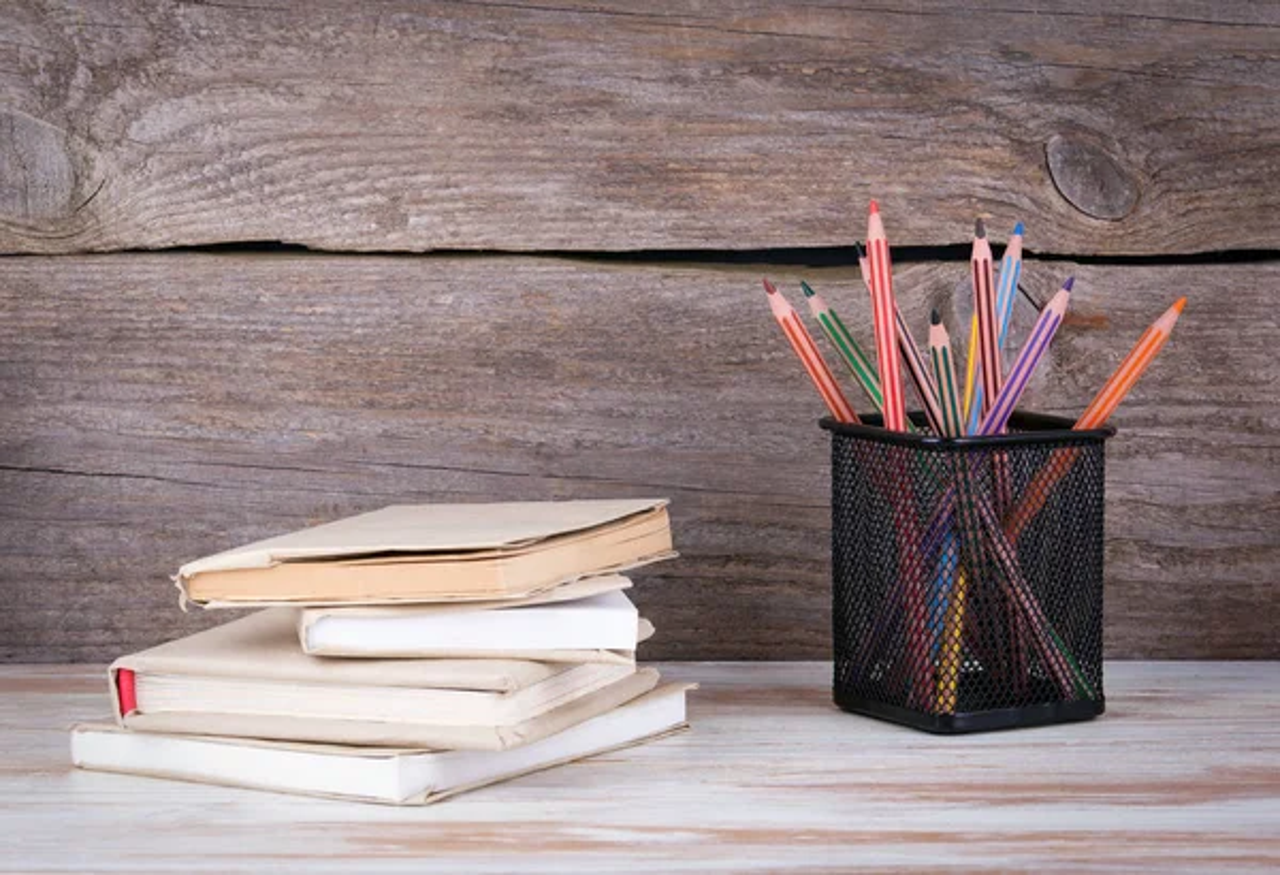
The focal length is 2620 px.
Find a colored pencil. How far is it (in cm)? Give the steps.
Location: (1095, 417)
Edge pixels: (1005, 536), (1182, 299)
Span in the image = √((1182 - 1005)² + (536 - 299)²) = 296 px
True span ≈ 10.4 cm
Depth = focal length × true span / span in the image = 2620 × 10.4 / 296 = 92.1 cm
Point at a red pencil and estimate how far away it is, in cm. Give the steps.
Location: (884, 321)
Edge pixels: (871, 201), (897, 430)
Span in the image = √((897 - 871)² + (430 - 201)²) = 230 px
True span ≈ 8.0 cm
Depth = focal length × true span / span in the image = 2620 × 8.0 / 230 = 91.1 cm
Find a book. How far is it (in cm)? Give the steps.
Location: (365, 762)
Edge pixels: (80, 767), (685, 724)
Span in the image = √((685 - 80)² + (767 - 724)²) = 607 px
True span ≈ 19.7 cm
Depth = focal length × true span / span in the image = 2620 × 19.7 / 607 = 85.0 cm
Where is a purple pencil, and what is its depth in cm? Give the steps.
Location: (1027, 363)
Edge pixels: (986, 434), (1074, 278)
Span in the image = √((1074 - 986)² + (434 - 278)²) = 179 px
True span ≈ 6.2 cm
Depth = focal length × true span / span in the image = 2620 × 6.2 / 179 = 90.7 cm
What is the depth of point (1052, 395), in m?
1.043
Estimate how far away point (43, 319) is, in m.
1.033
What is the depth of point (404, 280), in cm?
103.5
